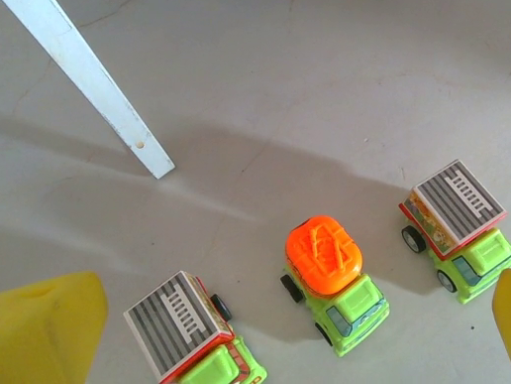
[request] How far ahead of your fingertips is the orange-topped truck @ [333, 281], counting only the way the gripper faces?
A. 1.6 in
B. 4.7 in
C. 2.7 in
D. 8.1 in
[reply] A
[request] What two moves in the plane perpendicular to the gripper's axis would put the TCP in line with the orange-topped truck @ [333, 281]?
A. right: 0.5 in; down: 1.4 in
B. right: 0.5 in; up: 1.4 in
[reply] A
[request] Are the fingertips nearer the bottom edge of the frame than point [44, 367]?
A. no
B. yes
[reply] A
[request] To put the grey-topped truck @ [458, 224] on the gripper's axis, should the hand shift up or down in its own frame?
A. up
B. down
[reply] B
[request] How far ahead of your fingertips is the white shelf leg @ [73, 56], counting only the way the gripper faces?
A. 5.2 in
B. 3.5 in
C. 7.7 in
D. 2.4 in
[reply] D
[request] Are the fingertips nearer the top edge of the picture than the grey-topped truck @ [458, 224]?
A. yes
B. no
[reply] B
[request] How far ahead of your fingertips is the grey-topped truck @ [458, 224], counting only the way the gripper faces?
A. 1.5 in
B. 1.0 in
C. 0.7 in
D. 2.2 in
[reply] D
